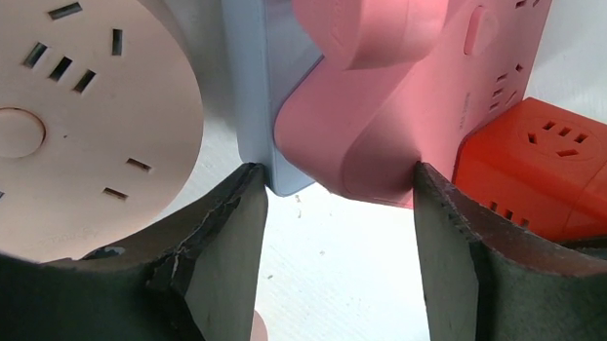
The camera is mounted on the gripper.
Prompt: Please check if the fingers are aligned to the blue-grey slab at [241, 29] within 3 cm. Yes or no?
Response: No

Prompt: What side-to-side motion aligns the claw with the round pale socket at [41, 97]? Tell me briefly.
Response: About 7.9 cm left, I think.

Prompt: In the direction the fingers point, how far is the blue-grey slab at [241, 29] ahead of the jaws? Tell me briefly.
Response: Around 1.5 cm to go.

